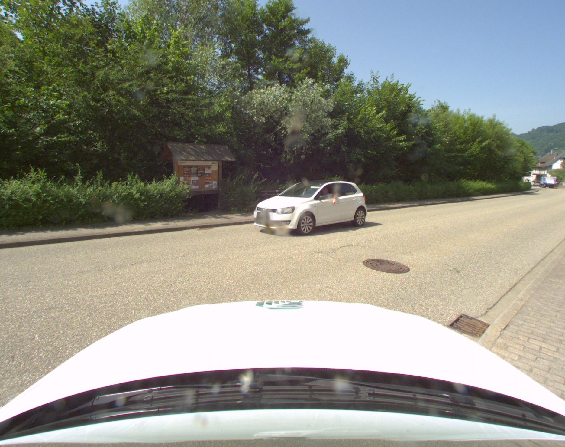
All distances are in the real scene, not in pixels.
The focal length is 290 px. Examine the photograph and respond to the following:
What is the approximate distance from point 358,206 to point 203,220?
498 centimetres

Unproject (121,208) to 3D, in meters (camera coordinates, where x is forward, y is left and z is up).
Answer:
(8.58, 4.80, 0.44)

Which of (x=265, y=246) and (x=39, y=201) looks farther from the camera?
(x=39, y=201)

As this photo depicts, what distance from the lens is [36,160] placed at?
922cm

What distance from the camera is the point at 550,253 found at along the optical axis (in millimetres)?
7121

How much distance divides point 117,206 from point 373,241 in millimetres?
7210

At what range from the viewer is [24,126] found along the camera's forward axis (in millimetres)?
9074

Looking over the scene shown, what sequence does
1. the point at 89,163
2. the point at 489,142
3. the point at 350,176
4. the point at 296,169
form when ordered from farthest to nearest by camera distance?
the point at 489,142, the point at 350,176, the point at 296,169, the point at 89,163

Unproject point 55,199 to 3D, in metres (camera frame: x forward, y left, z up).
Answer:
(7.48, 5.94, 0.62)

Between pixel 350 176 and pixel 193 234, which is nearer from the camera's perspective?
pixel 193 234

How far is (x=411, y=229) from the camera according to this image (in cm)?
908

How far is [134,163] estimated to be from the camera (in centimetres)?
1027

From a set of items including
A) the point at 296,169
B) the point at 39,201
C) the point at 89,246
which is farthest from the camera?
the point at 296,169

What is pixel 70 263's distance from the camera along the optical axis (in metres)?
4.87

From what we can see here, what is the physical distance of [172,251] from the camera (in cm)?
583

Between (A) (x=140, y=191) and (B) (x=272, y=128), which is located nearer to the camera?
(A) (x=140, y=191)

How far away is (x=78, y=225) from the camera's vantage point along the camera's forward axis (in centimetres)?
799

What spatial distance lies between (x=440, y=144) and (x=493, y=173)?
2963 cm

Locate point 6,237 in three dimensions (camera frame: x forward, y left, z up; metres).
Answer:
(6.42, 6.12, -0.29)

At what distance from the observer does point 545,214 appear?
15.2 meters

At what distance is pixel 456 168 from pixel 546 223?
24.8 metres

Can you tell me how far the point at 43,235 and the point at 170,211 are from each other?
355 centimetres

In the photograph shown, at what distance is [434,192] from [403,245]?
18.7 metres
